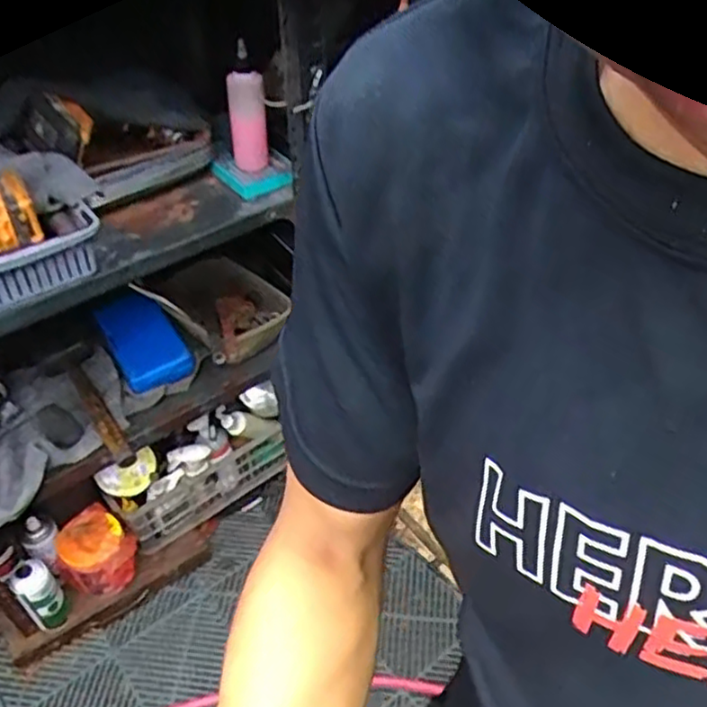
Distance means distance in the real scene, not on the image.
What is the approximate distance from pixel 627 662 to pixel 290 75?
34.55 inches

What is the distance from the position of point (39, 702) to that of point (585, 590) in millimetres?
1329

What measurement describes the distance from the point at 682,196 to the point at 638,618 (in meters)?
0.136

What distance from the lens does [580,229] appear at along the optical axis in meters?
0.204

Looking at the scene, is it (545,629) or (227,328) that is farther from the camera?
(227,328)

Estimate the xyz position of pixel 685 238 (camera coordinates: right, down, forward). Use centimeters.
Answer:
(8.5, -2.9, 18.1)

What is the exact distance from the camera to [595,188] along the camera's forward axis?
197 mm

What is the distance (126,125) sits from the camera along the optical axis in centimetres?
103.7

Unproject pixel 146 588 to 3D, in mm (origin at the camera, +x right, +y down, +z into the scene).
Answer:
(-404, 458, 1384)

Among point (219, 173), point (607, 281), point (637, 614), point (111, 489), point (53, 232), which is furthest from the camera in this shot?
point (111, 489)

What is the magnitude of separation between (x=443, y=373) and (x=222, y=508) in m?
1.295

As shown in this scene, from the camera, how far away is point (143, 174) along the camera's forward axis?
102.4 cm

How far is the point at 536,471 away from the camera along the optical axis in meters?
0.233

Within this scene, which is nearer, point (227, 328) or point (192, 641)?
point (227, 328)

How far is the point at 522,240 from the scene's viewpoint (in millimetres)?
222

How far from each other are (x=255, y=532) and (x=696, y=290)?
4.655 ft

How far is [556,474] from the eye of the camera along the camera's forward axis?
0.227 meters

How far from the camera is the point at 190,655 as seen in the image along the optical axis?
1.332 m

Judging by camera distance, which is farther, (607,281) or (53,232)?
(53,232)

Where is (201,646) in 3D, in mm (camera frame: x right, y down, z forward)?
(-288, 556, 1349)

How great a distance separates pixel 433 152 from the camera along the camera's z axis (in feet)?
0.805

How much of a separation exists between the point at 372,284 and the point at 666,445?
12.4cm

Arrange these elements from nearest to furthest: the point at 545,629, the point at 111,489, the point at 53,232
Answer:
the point at 545,629, the point at 53,232, the point at 111,489
